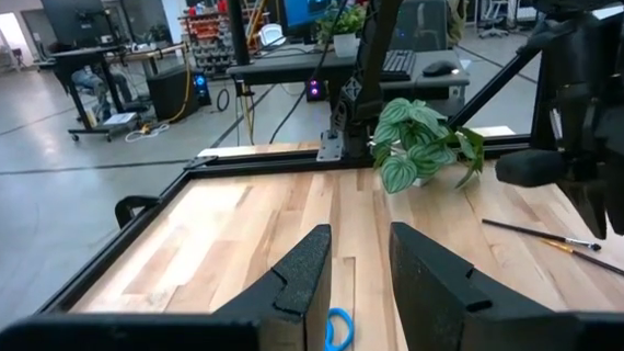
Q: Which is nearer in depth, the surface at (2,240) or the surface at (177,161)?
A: the surface at (2,240)
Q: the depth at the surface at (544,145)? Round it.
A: 2 ft
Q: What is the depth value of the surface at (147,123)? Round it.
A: 14 ft
